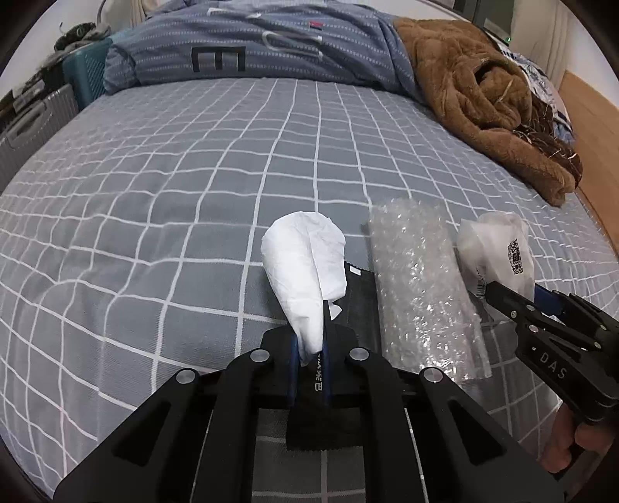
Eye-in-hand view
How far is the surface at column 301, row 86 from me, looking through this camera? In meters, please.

The range from the camera to the surface at column 301, row 86 is 0.465 metres.

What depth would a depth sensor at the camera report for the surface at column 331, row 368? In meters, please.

The surface at column 331, row 368 is at a depth of 0.071 metres.

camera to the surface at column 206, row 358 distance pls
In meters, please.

The surface at column 206, row 358 has a depth from the camera of 0.118 metres.

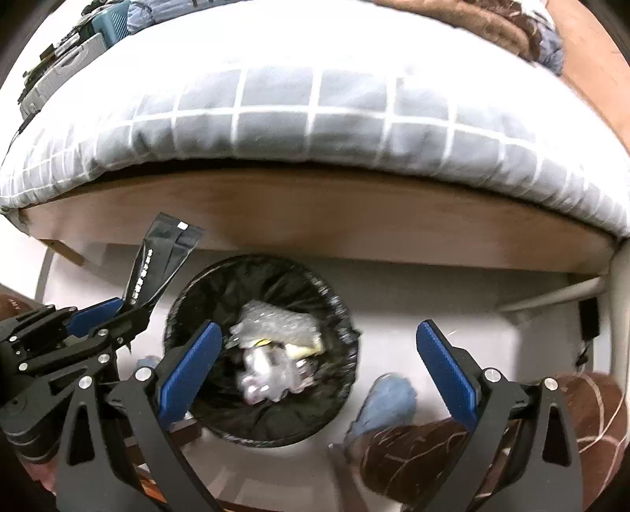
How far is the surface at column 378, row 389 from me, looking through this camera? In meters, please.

The range from the camera to the surface at column 378, row 389 is 0.477 metres.

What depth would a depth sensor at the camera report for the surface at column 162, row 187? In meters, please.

The surface at column 162, row 187 is at a depth of 0.213 metres.

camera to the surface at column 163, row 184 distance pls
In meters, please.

The surface at column 163, row 184 has a depth from the camera of 0.210 metres.

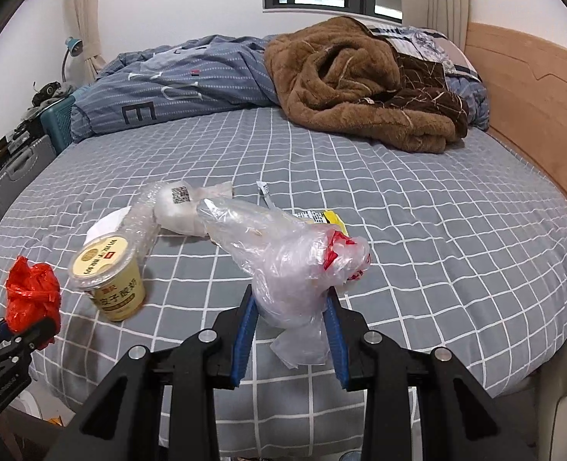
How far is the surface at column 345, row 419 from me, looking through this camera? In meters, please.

The range from the camera to the surface at column 345, row 419 is 0.148 metres.

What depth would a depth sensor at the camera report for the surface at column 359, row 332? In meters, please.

The surface at column 359, row 332 is at a depth of 0.077 metres.

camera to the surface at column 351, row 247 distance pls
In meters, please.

The surface at column 351, row 247 has a depth from the camera of 0.102 metres.

